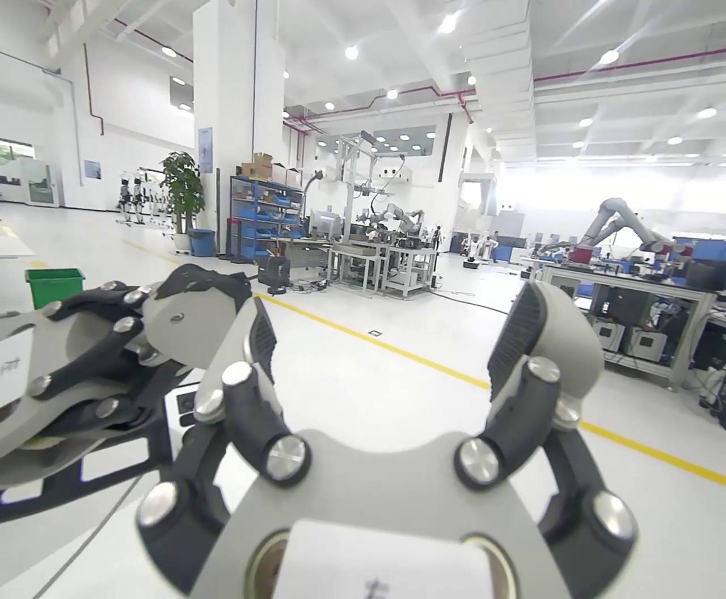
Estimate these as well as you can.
- How far away from the viewer does point (404, 139) sit? Answer in meters. Format: JSON
- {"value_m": 7.05}
- Distance of point (108, 271) from the lens? Answer in meters. Format: JSON
- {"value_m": 3.03}
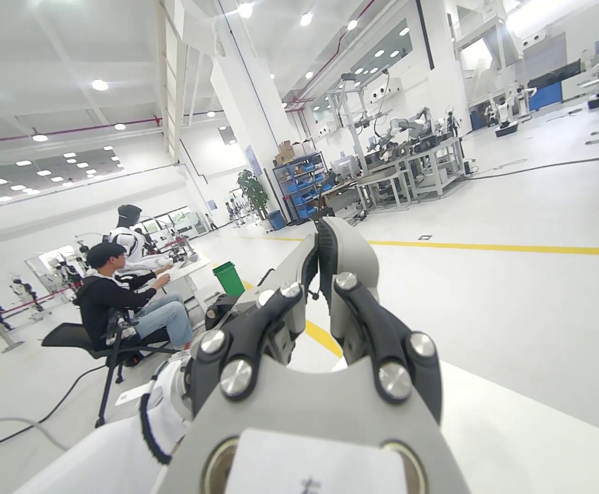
- How far away from the viewer does point (145, 101) sit? Answer in meters. Format: JSON
- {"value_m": 5.77}
- Distance of point (495, 311) from the lens? Answer in meters. Format: JSON
- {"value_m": 1.26}
